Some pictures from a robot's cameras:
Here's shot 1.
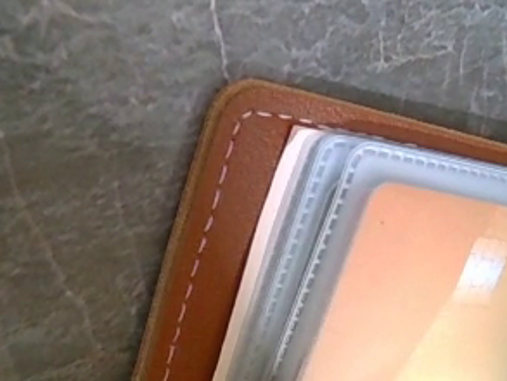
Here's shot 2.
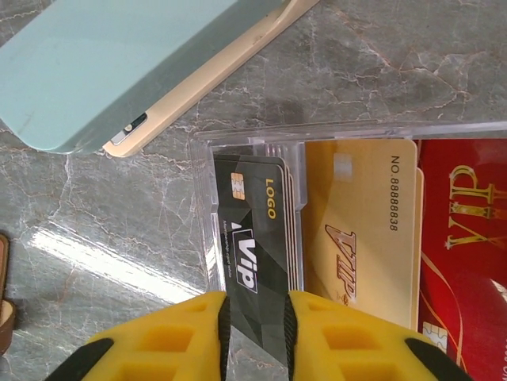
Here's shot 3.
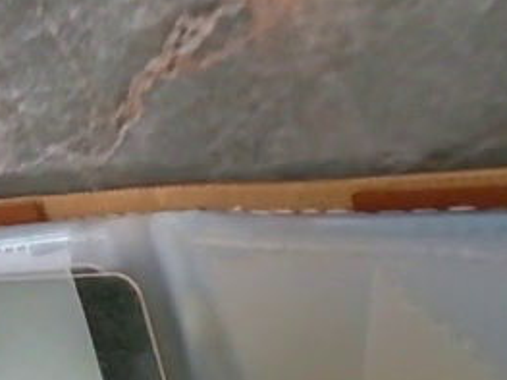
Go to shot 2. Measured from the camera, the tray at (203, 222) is 0.165m away.
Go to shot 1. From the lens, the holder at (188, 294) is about 0.083m away.
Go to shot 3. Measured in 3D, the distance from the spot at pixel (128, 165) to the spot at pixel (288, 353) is 0.029m.
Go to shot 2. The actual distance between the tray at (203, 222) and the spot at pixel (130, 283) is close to 0.057m.
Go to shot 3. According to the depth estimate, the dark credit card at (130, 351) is 0.089m from the camera.
